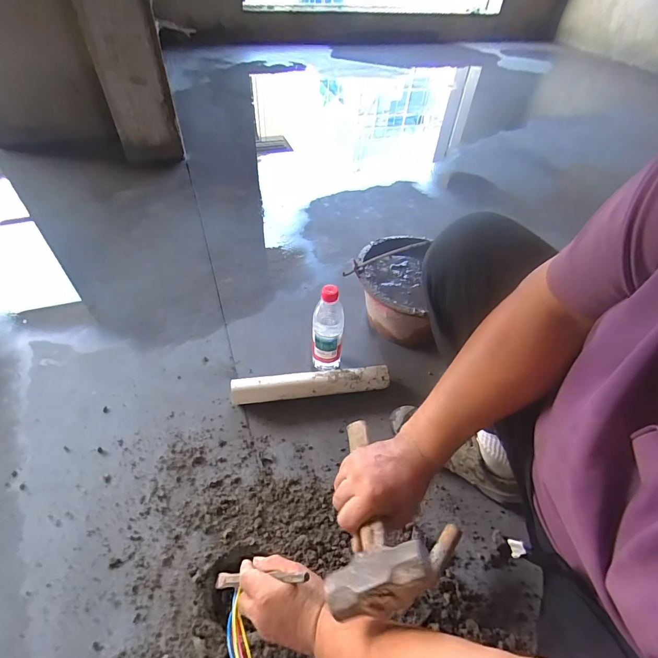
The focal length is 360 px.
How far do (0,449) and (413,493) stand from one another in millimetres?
752

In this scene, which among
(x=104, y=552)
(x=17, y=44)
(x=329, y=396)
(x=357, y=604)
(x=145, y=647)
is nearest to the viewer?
(x=357, y=604)

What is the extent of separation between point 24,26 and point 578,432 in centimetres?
153.2

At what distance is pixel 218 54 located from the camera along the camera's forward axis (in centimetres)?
214.2

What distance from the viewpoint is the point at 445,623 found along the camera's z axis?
1.739 feet

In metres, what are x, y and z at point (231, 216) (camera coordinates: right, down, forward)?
(-0.323, -0.372, 1.209)

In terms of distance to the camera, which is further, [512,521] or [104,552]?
[512,521]

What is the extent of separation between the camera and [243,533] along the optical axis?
1.956ft

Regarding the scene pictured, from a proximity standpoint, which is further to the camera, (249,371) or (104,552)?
(249,371)

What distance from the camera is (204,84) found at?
75.55 inches

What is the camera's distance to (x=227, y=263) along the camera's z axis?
3.506 ft

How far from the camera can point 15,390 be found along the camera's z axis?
0.759 metres

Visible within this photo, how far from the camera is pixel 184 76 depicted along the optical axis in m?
2.033

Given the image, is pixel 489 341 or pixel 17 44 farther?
pixel 17 44

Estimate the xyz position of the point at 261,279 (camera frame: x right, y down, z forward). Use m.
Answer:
(-0.190, -0.140, 1.025)

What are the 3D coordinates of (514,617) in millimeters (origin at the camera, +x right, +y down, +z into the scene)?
(275, 427, 540)

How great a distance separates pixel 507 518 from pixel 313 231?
942 mm

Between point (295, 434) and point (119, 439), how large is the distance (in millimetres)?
334

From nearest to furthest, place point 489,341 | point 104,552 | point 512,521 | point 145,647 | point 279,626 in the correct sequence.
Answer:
point 489,341 < point 279,626 < point 145,647 < point 104,552 < point 512,521

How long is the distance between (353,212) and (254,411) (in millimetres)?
828

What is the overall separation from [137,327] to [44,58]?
897 mm

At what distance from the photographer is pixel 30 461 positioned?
663 mm

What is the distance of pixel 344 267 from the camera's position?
1.084 meters
